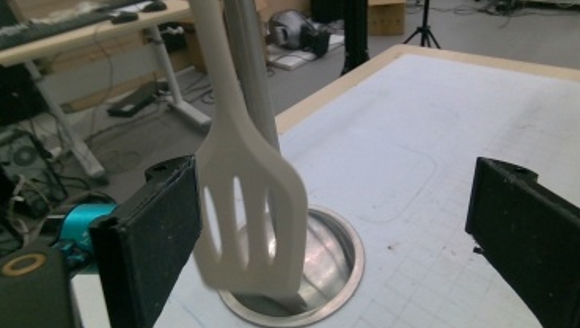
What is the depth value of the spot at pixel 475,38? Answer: 2.579 meters
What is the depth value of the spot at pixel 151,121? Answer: 2.045 meters
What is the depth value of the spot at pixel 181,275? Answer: 0.346 meters
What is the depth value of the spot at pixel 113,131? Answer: 2.006 meters
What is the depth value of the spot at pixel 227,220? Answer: 0.196 meters
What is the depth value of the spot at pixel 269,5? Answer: 2.953 meters
